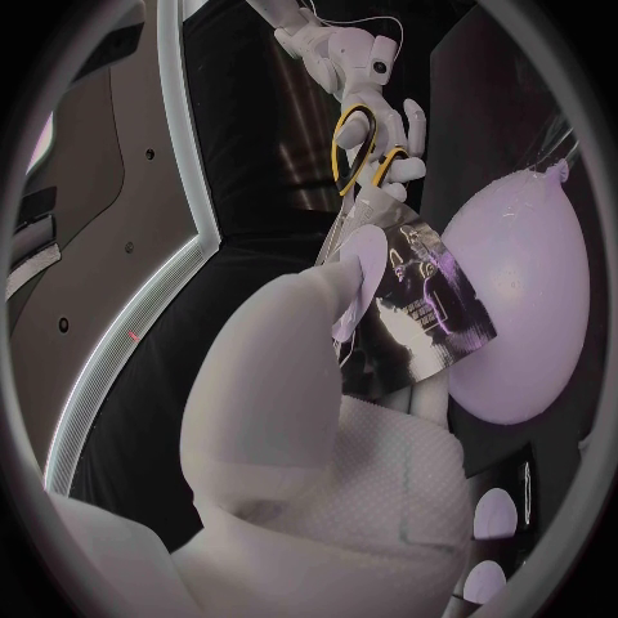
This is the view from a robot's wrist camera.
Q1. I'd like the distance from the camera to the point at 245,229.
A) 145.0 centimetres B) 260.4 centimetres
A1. A

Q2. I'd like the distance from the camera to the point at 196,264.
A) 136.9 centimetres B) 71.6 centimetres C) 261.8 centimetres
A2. A

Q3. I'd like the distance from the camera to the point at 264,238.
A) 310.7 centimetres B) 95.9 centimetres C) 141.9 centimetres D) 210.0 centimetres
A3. C

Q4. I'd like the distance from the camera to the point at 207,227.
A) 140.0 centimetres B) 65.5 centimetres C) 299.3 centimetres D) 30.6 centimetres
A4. A

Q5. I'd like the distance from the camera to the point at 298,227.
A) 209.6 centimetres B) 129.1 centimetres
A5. B

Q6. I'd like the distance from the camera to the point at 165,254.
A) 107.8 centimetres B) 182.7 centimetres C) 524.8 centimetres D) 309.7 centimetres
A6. A

